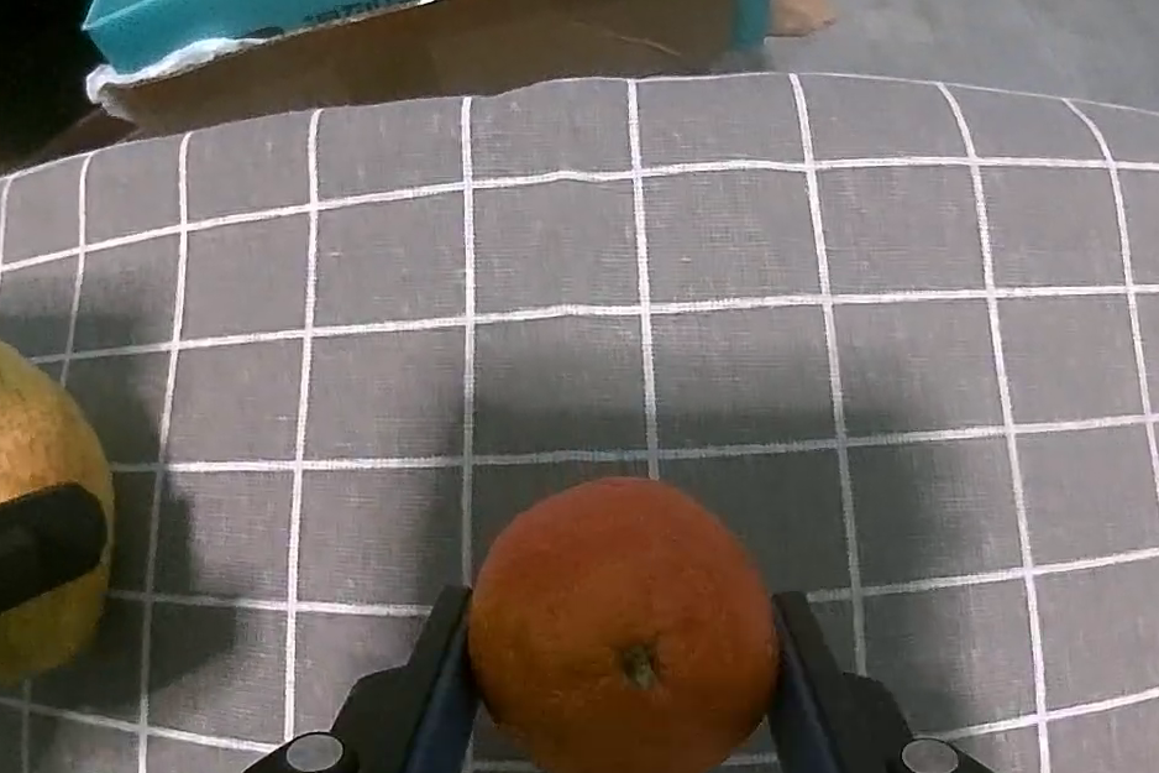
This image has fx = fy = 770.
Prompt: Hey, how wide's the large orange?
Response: 42 mm, roughly.

